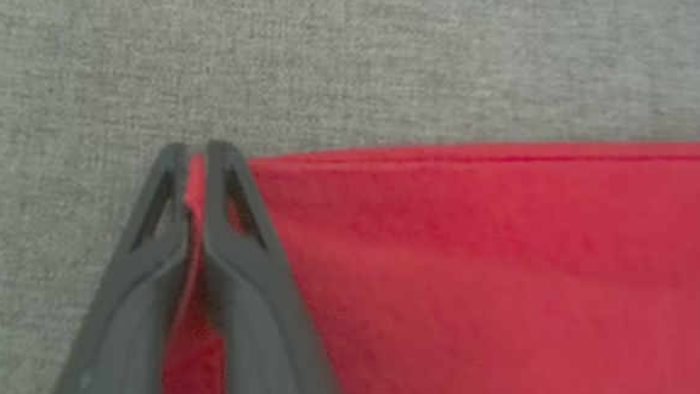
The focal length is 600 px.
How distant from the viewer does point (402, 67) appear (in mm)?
101

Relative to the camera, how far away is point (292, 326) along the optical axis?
7.1cm

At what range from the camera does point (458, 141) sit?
103mm

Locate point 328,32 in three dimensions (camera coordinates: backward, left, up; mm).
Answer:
(-98, 3, 27)

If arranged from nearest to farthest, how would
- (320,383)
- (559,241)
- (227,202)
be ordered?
1. (320,383)
2. (227,202)
3. (559,241)

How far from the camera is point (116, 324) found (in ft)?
0.21

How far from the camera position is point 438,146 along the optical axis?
0.10 m

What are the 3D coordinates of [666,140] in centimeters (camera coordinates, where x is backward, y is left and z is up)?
(-11.1, -5.0, 1.0)

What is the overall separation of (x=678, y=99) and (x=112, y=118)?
0.304 feet

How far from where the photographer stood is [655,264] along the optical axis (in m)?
0.11

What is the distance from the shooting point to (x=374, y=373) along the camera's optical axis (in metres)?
0.10

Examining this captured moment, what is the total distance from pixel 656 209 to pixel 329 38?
0.06 metres

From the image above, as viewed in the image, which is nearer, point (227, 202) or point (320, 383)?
point (320, 383)

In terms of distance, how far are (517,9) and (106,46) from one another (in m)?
0.07

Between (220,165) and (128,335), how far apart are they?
33 mm

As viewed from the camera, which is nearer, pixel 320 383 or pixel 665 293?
pixel 320 383

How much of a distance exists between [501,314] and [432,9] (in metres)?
0.05

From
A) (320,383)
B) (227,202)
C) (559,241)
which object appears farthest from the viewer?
(559,241)

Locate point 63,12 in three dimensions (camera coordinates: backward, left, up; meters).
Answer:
(-0.088, 0.046, 0.030)

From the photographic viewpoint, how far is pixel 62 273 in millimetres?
88

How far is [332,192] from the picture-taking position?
0.327ft

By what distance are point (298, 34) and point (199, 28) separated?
1.6 cm
